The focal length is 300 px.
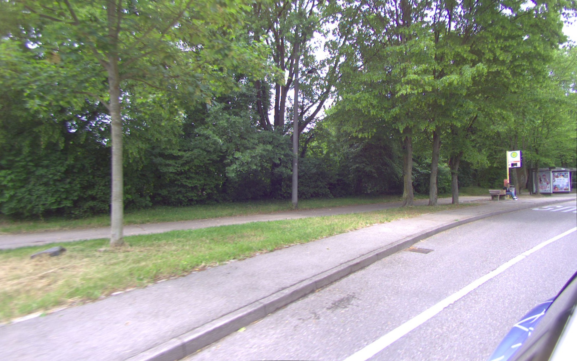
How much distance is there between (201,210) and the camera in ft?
47.0

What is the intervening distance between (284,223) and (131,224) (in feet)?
19.4

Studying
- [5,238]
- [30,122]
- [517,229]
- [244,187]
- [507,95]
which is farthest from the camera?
[244,187]

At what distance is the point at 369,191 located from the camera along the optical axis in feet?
93.1

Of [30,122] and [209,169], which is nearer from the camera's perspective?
[30,122]

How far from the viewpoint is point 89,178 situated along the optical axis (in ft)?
38.1

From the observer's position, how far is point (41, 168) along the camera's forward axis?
10.7 metres

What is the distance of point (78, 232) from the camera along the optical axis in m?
9.15

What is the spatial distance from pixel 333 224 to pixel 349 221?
1.18 m

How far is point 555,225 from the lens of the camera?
31.3 ft

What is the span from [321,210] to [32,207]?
11.7 m

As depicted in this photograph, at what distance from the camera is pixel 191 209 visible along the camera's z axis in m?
14.7

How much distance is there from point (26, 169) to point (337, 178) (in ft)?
61.6

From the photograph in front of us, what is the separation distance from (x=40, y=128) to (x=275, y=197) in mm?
12763

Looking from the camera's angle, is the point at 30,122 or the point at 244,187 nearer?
the point at 30,122

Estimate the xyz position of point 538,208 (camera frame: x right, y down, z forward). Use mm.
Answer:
(12878, 1525, 15103)

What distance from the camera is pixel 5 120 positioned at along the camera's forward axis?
1095 centimetres

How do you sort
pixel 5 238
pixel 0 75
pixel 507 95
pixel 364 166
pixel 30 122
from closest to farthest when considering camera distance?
pixel 0 75
pixel 5 238
pixel 30 122
pixel 507 95
pixel 364 166

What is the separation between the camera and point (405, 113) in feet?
44.4

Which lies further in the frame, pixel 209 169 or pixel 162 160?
pixel 209 169

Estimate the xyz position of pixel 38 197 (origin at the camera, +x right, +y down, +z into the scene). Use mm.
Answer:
(-8618, 699, 10461)

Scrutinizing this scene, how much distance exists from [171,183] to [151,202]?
1648mm

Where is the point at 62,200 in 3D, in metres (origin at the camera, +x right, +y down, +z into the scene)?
(-8.14, 0.84, 10.93)
